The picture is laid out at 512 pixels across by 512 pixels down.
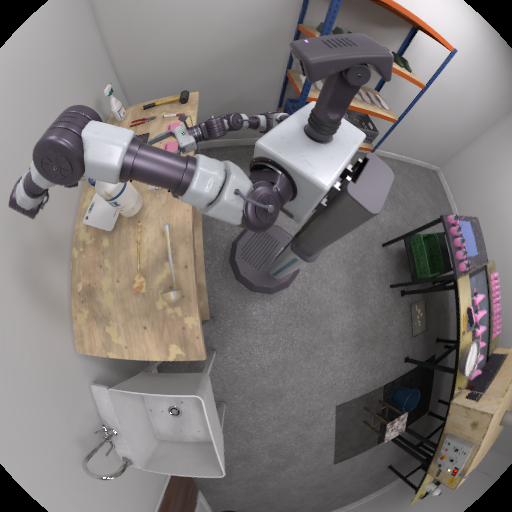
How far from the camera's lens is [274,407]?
4.577 feet

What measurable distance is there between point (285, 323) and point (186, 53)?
7.318 ft

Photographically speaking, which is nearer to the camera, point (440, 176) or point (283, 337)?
point (283, 337)

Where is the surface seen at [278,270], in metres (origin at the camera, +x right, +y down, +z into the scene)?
(0.130, 0.084, 1.137)

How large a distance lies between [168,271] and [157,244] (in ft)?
0.395

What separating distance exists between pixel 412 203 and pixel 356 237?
123.6cm

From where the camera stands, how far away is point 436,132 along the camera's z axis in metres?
1.465

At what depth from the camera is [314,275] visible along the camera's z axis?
1.682 m

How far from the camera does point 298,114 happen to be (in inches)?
14.72

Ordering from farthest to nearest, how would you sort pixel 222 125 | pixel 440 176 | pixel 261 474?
1. pixel 440 176
2. pixel 261 474
3. pixel 222 125

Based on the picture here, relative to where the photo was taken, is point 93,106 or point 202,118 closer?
point 93,106

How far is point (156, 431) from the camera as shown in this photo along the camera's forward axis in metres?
0.801

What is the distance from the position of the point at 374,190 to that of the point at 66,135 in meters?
0.538

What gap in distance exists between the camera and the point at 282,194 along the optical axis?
373 mm

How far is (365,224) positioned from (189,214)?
1.799 meters

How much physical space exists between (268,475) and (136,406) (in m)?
1.751

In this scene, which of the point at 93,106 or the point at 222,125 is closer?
the point at 222,125

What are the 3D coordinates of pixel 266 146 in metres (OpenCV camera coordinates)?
(0.020, -0.210, 0.341)

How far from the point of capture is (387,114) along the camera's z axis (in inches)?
40.86

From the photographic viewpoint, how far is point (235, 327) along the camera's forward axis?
1.530 metres

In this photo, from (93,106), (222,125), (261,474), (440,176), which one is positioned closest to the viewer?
(222,125)

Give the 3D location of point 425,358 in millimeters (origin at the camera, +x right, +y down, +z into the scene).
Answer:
(2113, 1278, 1593)

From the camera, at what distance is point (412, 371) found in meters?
1.545
